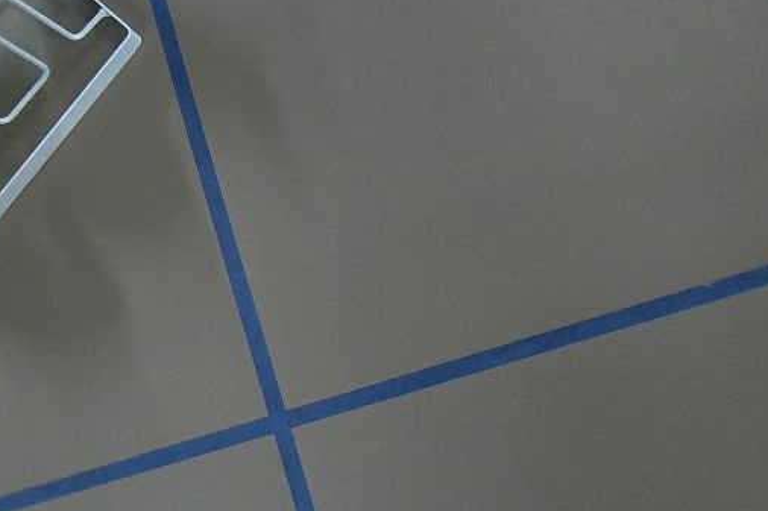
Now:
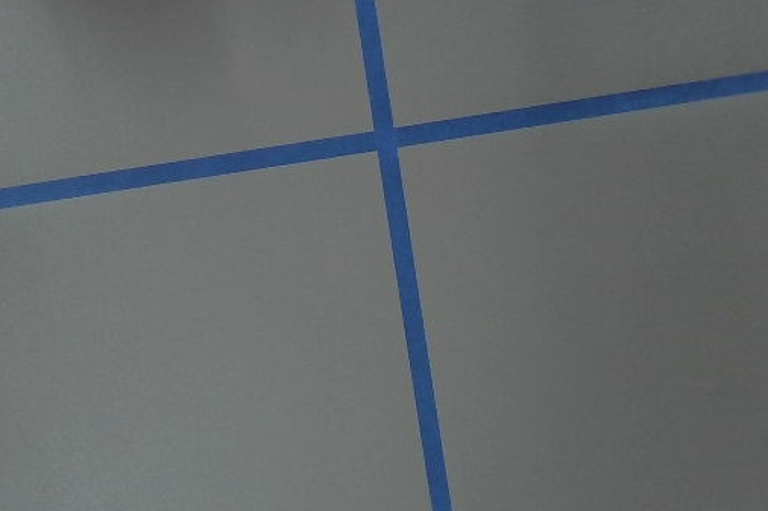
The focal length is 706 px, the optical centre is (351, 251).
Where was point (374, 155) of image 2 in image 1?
[271, 438]
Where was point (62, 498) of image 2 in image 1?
out of view
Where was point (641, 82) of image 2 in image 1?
[503, 337]
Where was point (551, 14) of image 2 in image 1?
[409, 288]
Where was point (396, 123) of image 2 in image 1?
[287, 406]
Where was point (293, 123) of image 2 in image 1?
[199, 418]
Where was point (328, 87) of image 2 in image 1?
[224, 382]
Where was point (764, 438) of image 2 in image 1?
out of view
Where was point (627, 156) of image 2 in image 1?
[504, 409]
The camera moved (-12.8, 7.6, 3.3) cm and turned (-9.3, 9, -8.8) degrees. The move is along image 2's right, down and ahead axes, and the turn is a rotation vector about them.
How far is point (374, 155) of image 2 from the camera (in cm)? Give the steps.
Match in image 1: (271, 438)
Lens distortion: small
With the camera's turn undone = (271, 438) rotated by (9.3, -9, 8.8) degrees = (140, 301)
Parallax in x = 140 - 374 = -234 px
Pixels from centre = 140 - 351 = -211 px
Depth = (focal length · move right - pixels from centre · move ahead) / parallax = (706 · (-12.8) - (-211) · 3.3) / (-234) = (-9036.8 - (-696.3)) / (-234) = -8340.5 / (-234) = 35.6 cm
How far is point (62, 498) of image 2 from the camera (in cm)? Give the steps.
Match in image 1: out of view, so can't triangulate
Depth ≈ 36.9 cm
